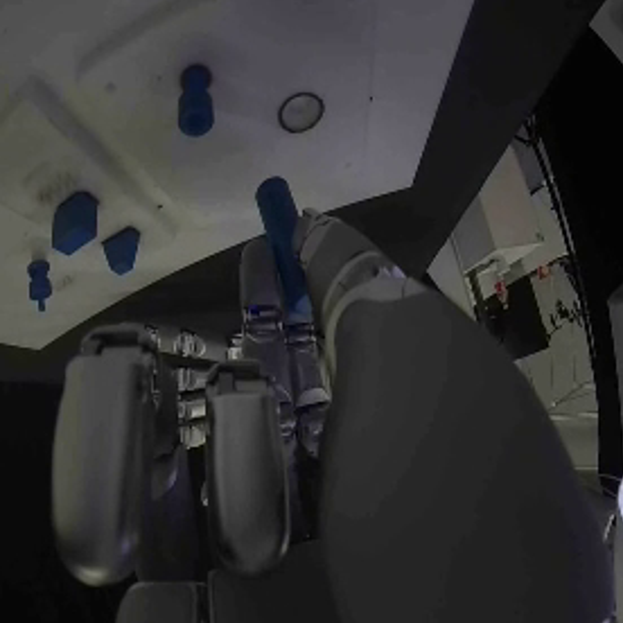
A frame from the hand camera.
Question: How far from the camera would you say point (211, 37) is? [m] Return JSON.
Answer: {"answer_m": 0.092}

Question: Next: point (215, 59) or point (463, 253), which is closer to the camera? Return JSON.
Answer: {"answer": "point (215, 59)"}

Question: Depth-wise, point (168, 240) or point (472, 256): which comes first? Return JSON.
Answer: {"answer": "point (168, 240)"}

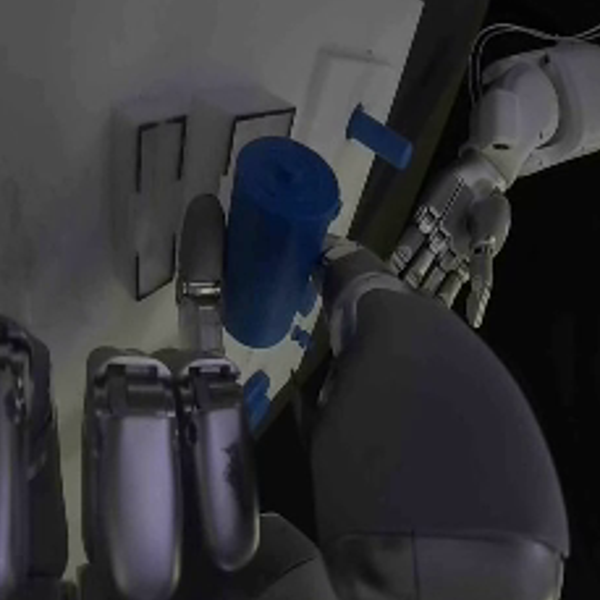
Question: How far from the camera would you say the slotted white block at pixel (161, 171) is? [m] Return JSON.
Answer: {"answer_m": 0.105}

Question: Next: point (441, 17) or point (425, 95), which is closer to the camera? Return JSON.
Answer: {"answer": "point (441, 17)"}

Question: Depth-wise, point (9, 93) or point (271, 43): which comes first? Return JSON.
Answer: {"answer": "point (9, 93)"}

